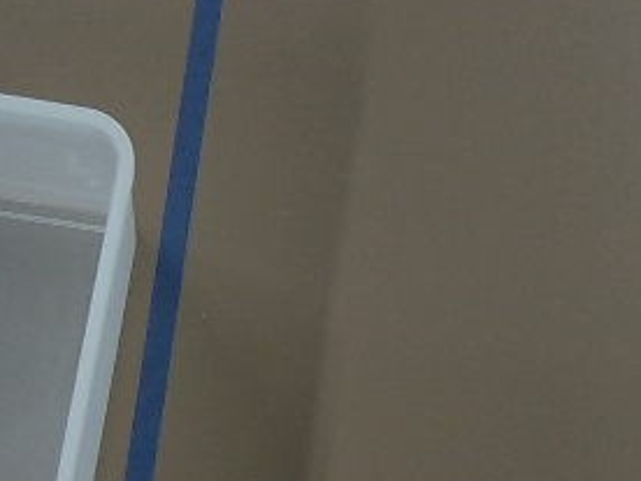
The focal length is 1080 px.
Give me the depth of the spot at pixel (370, 189). In centimetres, please. Return JSON. -> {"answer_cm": 41.0}
What's the distance to the spot at pixel (196, 61) from the camera position? In centimetres, please. Return JSON. -> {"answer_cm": 41.4}
Work out how far the spot at pixel (251, 433) is from the camera's viewpoint. In centimetres, please. Return JSON. -> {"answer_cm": 39.2}
